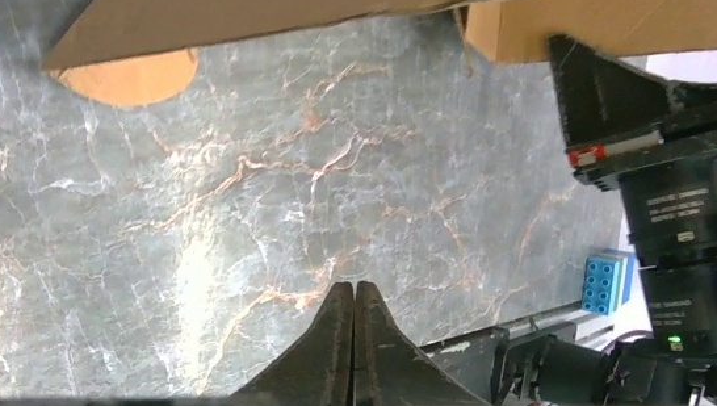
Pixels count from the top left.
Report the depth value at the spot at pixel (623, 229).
30.3 inches
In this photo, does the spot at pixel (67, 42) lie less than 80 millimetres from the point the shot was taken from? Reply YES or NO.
NO
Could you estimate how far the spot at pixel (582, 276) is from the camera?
25.9 inches
